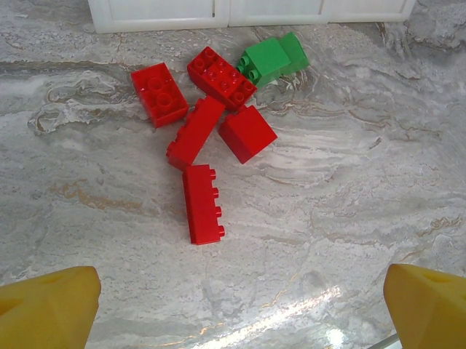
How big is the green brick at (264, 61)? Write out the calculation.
Actual size ≈ 4.6 cm
Endpoints: (243, 75), (283, 50)
Apparent size = √((283 − 243)² + (75 − 50)²) = 47 px
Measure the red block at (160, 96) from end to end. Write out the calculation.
Actual size ≈ 5.1 cm
Endpoints: (145, 68), (174, 121)
Apparent size = √((174 − 145)² + (121 − 68)²) = 60 px
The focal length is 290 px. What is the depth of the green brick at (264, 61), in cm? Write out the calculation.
Depth = focal length × actual size / apparent size = 290 × 4.6 / 47 = 28.4 cm
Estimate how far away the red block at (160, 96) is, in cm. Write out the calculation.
Depth = focal length × actual size / apparent size = 290 × 5.1 / 60 = 24.6 cm
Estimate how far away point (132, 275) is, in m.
0.231
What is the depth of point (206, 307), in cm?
24.2
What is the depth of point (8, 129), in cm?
22.7
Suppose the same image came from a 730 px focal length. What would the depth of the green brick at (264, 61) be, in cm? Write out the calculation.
Depth = focal length × actual size / apparent size = 730 × 4.6 / 47 = 71.4 cm
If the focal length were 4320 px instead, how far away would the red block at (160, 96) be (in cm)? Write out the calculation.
Depth = focal length × actual size / apparent size = 4320 × 5.1 / 60 = 367.2 cm
